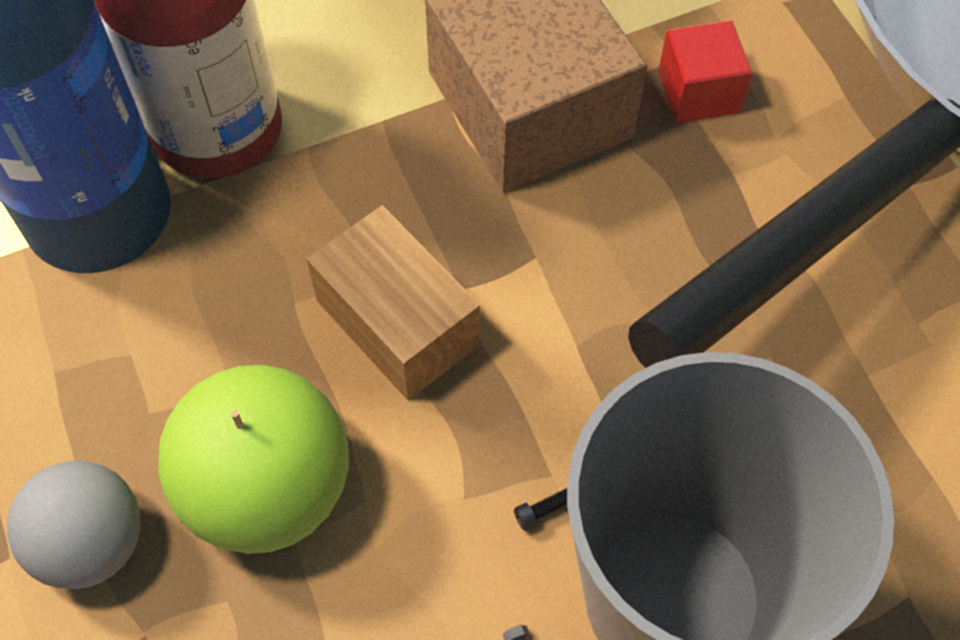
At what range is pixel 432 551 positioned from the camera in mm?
430

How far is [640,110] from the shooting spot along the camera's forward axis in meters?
0.518

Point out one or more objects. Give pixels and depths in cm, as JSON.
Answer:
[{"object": "ball", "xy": [73, 524], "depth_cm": 39.2}, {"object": "block", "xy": [395, 301], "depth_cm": 43.8}]

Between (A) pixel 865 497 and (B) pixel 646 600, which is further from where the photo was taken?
(B) pixel 646 600

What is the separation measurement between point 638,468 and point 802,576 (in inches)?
2.37

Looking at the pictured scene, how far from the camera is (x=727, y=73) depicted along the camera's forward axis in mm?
492

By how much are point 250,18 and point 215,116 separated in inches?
1.66

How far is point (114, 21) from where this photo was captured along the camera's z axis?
0.424 m

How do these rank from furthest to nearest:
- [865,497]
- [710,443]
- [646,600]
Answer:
[646,600] > [710,443] > [865,497]

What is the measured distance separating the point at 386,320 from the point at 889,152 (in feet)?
0.634

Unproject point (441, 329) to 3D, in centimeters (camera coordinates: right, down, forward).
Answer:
(-1.4, 0.3, 43.3)

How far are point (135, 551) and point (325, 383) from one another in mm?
90

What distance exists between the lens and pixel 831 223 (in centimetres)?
42.4

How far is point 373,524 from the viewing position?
1.425 feet

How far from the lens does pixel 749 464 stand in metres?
0.388

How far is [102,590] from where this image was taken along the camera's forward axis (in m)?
0.423

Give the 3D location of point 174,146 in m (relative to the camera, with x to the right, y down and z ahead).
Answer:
(-0.121, -0.069, 0.484)

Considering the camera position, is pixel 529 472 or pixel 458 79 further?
pixel 458 79
